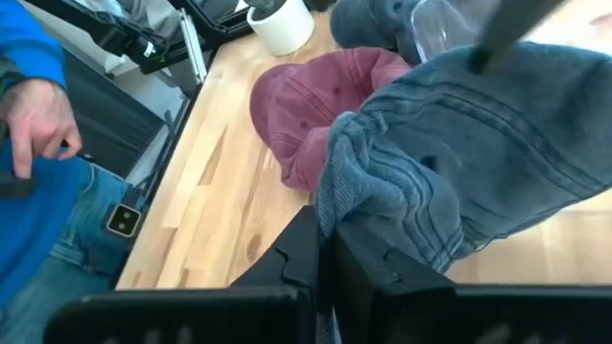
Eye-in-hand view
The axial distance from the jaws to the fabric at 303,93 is 33.0 centimetres.
